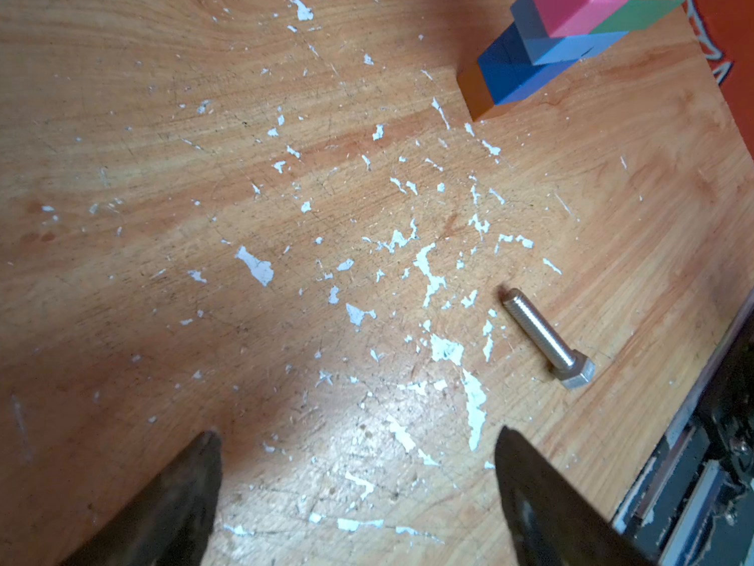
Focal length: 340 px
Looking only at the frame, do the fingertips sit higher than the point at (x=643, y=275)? No.
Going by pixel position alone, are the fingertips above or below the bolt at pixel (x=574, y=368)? In the frame, the fingertips are below the bolt at pixel (x=574, y=368).
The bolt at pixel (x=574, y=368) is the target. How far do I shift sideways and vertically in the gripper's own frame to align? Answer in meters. Move 0.133 meters right and 0.061 meters down.
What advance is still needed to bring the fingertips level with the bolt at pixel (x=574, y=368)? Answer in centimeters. Still 9.0 centimeters.
